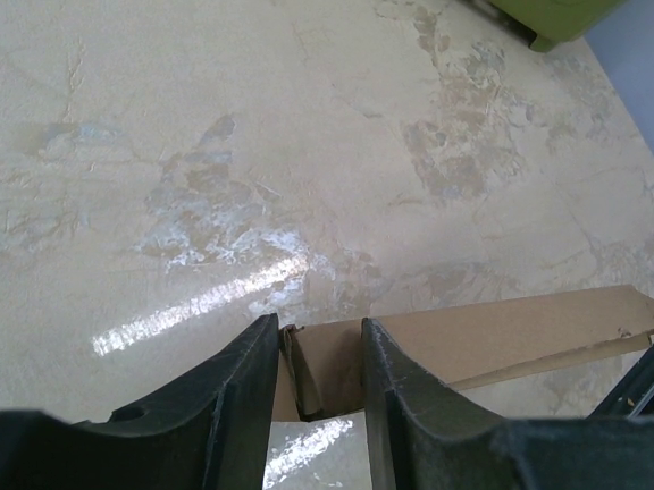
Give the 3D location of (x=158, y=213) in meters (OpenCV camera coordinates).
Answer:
(-0.102, -0.019, 0.272)

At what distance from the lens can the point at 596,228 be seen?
456 mm

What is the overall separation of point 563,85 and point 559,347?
45.3cm

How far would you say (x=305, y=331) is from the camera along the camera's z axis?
150mm

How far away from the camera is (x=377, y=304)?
0.315 m

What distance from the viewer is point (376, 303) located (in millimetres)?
315

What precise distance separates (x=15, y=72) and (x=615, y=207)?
55.6cm

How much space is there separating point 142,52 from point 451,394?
1.013 ft

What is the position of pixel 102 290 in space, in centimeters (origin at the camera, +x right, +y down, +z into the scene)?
(-12.3, 2.5, 24.6)

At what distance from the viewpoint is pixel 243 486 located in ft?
0.294

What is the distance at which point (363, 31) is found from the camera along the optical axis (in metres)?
0.402

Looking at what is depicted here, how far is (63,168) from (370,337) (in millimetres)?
223

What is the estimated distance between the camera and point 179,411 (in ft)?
0.245

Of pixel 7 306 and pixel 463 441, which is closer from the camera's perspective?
pixel 463 441

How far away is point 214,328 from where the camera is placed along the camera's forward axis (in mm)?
263

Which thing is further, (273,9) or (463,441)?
(273,9)

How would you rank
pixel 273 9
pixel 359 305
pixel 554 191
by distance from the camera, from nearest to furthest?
pixel 359 305
pixel 273 9
pixel 554 191

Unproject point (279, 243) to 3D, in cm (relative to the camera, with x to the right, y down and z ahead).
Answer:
(-3.1, -0.1, 29.9)

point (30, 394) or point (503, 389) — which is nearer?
point (30, 394)

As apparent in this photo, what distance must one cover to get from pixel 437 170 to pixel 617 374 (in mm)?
255

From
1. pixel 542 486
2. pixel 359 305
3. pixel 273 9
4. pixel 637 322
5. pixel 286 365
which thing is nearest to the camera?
pixel 542 486

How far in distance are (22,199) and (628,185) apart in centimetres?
58.9

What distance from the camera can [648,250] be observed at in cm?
48.5
